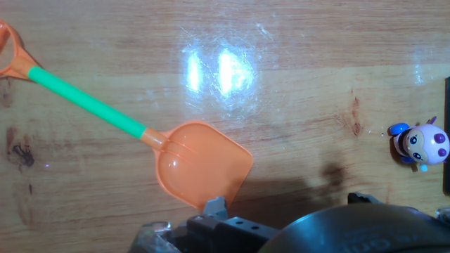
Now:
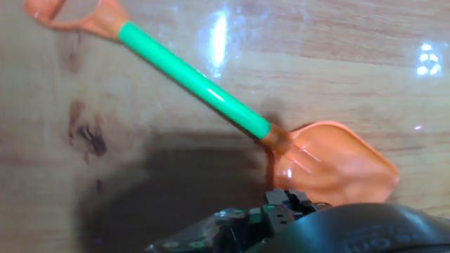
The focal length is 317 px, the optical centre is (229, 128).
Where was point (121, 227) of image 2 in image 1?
[50, 222]
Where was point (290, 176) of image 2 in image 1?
[174, 167]
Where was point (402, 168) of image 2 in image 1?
[276, 155]
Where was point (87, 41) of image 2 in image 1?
[14, 84]
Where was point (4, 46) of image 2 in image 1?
out of view
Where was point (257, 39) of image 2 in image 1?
[138, 64]
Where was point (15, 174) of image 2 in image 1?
out of view
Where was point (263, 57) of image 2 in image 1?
[144, 77]
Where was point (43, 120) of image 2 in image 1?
out of view
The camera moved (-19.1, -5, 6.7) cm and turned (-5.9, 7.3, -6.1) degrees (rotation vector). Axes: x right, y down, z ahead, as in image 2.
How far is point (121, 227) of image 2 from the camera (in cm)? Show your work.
Match in image 1: (50, 222)
Lens distortion: small
With the camera's turn undone = (50, 222) rotated by (5.9, -7.3, 6.1) degrees = (-11, 171)
Shift in x = -11 − 121 = -132 px
Pixels from centre = -11 − 229 = -240 px
Depth = (focal length × move right − pixels from centre × move ahead) ÷ shift = (317 × (-19.1) − (-240) × 6.7) ÷ (-132) = (-6054.7 − (-1608)) ÷ (-132) = -4446.7 ÷ (-132) = 33.7 cm
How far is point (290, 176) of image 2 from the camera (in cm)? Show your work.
Match in image 1: (174, 167)
Lens distortion: small
With the camera's turn undone = (174, 167) rotated by (5.9, -7.3, 6.1) degrees = (130, 126)
Shift in x = 130 − 290 = -160 px
Pixels from centre = 130 − 229 = -99 px
Depth = (focal length × move right − pixels from centre × move ahead) ÷ shift = (317 × (-19.1) − (-99) × 6.7) ÷ (-160) = (-6054.7 − (-663.3)) ÷ (-160) = -5391.4 ÷ (-160) = 33.7 cm
